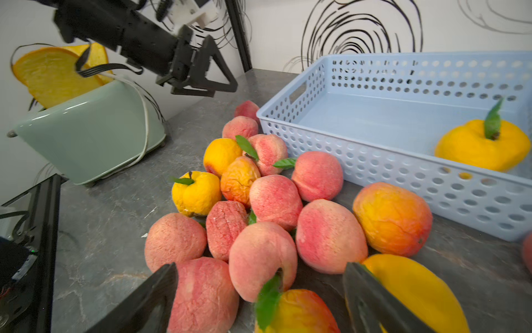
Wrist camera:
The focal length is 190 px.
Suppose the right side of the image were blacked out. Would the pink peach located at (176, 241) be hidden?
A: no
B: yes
A

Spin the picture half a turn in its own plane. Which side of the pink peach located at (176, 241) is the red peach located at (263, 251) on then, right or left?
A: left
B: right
A

